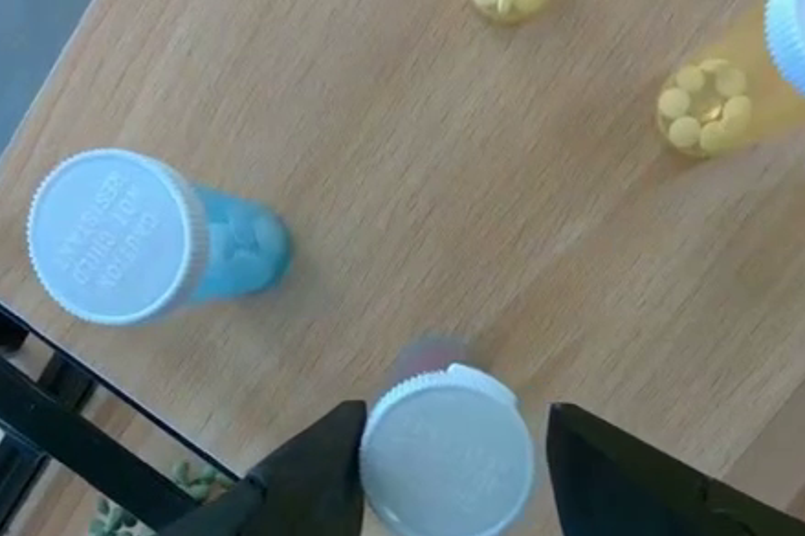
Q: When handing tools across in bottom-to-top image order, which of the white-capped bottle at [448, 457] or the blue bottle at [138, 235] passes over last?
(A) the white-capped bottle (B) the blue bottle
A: B
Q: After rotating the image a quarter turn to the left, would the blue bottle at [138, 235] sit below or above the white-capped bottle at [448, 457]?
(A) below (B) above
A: A
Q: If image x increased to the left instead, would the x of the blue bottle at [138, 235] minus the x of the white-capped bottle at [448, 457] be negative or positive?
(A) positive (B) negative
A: A
